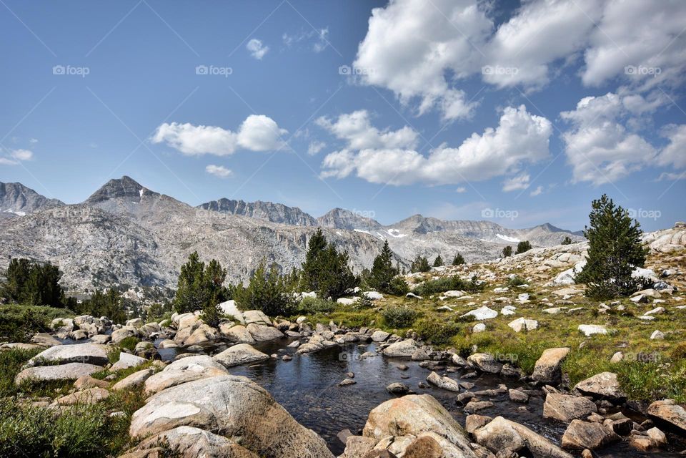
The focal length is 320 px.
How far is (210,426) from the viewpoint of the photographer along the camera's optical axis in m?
9.94

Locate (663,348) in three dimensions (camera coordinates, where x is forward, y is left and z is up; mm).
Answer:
(19781, -19968, -7413)

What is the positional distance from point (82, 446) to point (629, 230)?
161 ft

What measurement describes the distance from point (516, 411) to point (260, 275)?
44770mm

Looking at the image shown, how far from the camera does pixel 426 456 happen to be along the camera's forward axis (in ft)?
36.7

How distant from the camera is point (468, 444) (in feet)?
42.4

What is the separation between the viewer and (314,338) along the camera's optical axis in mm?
38469

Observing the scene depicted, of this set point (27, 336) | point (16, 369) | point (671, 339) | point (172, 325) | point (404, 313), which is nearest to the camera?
point (16, 369)

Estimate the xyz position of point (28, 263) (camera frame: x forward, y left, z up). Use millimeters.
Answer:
(75750, 74930, -8269)

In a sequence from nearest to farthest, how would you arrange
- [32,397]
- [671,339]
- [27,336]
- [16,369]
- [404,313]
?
1. [32,397]
2. [16,369]
3. [671,339]
4. [27,336]
5. [404,313]

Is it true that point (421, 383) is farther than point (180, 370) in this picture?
Yes

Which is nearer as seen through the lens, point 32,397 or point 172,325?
point 32,397

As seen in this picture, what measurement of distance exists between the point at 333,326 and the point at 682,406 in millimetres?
35721

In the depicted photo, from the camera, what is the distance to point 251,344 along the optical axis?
39062mm

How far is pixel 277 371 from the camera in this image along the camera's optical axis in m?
27.7

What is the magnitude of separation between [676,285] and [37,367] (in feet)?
192

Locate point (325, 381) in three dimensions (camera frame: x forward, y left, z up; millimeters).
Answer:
(24797, 1367, -11860)

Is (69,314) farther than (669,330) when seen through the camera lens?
Yes

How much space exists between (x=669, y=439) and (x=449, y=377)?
12135 mm

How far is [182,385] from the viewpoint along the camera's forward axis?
1247cm

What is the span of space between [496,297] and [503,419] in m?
35.8

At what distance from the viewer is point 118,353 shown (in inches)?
872

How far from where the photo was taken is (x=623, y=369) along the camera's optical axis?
18.8m
